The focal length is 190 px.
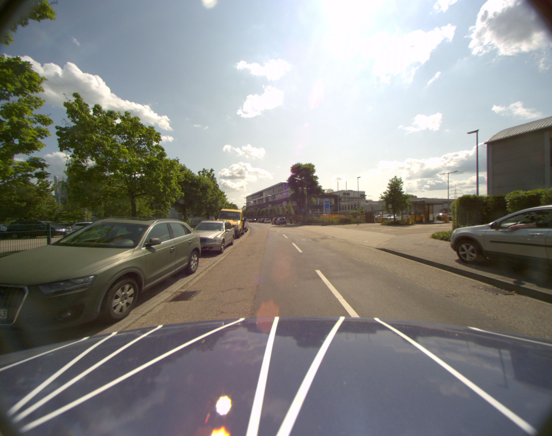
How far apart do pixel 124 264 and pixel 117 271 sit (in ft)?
0.67

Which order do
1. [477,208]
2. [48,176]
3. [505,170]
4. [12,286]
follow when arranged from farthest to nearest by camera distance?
1. [505,170]
2. [477,208]
3. [48,176]
4. [12,286]

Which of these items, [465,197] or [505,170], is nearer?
[465,197]

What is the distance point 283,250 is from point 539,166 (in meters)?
19.2

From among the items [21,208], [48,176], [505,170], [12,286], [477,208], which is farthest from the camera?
[21,208]

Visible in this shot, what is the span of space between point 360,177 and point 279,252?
1219 inches

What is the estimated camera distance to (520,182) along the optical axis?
14.4 m

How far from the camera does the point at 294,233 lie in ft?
65.0

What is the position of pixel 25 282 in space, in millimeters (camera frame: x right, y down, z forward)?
(-3174, 786, 2443)

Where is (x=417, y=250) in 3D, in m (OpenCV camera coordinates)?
(6.00, 1.28, 8.28)

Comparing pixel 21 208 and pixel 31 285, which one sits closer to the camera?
pixel 31 285

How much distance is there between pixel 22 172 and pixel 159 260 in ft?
31.2

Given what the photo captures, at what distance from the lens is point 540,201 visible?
27.6 ft

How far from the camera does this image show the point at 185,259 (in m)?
5.09

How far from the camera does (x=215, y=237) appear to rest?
8.72 meters

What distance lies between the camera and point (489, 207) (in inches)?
399

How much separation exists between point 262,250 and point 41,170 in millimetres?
10607

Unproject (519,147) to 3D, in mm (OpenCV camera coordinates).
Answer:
(18006, -5422, 14370)

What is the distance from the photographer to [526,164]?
14136 mm

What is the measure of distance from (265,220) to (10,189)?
5548 centimetres

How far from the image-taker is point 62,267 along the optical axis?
2.79 meters

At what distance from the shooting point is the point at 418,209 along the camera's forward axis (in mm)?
29671
